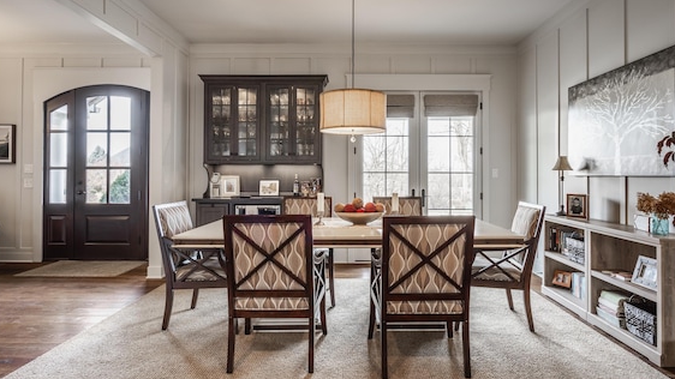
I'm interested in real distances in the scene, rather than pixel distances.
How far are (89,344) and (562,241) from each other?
3.69 meters

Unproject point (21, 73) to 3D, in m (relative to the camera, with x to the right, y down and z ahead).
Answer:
(-4.11, -1.51, 5.69)

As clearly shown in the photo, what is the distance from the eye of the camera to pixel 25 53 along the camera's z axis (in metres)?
5.68

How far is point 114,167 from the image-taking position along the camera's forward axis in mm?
5644

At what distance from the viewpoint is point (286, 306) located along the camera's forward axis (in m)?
2.31

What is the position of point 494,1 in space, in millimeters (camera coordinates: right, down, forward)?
(1509, -1805, 4051)

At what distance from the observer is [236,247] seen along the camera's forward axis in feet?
7.44

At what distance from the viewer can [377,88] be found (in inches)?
211

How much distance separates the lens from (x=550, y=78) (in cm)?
443

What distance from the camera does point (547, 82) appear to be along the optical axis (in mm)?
4508

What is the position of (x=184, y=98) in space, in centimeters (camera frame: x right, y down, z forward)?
(-190, -113, 536)

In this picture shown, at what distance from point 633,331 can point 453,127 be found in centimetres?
324

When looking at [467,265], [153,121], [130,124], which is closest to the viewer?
[467,265]

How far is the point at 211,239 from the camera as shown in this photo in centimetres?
253

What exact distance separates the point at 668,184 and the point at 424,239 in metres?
1.83

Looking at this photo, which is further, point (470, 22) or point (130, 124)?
point (130, 124)

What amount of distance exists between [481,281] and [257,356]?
5.05 feet

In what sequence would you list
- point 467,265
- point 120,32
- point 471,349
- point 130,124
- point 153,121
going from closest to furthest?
1. point 467,265
2. point 471,349
3. point 120,32
4. point 153,121
5. point 130,124

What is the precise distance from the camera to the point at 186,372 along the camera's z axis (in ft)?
7.71

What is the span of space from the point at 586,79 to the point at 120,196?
18.1 feet

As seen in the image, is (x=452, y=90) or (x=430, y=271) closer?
(x=430, y=271)

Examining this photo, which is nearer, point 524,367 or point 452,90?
point 524,367

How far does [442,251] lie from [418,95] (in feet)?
11.5
